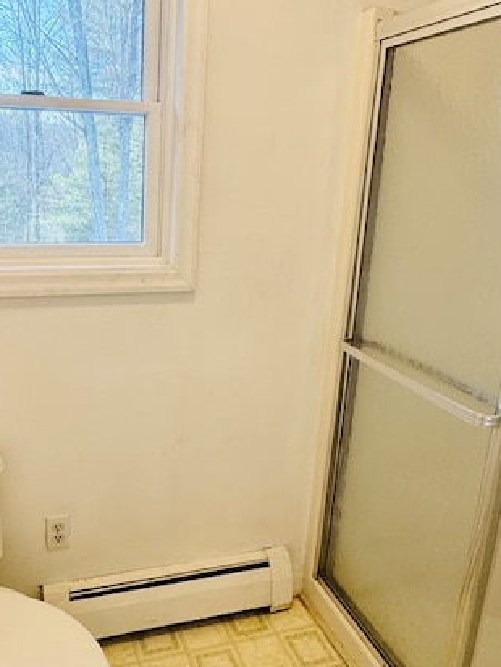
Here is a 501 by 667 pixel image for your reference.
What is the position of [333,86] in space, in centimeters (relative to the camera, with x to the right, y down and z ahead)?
(21, -66, 150)

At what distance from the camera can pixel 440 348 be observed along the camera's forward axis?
1.48m

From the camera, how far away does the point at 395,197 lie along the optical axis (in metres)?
1.56

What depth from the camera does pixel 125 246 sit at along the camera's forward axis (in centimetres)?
147

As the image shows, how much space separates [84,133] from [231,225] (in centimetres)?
46

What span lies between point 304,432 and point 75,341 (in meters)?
0.79

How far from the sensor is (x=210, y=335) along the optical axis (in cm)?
158

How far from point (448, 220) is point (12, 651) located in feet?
4.53

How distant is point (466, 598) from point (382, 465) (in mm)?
372

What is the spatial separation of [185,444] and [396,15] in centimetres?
129

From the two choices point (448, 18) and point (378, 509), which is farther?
point (378, 509)

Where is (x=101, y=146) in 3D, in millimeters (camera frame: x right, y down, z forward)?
(-397, -494, 1379)

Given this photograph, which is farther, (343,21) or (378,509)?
(378,509)

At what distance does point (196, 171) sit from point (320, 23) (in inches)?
19.7

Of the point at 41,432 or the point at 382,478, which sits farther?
the point at 382,478

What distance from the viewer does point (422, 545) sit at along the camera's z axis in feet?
5.24

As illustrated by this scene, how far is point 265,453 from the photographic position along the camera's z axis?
178cm

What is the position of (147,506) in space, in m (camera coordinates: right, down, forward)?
(-0.32, 0.51, 1.66)

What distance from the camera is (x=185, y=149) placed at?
1.36m

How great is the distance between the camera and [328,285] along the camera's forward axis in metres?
1.68

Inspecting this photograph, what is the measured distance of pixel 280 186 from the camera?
153 cm
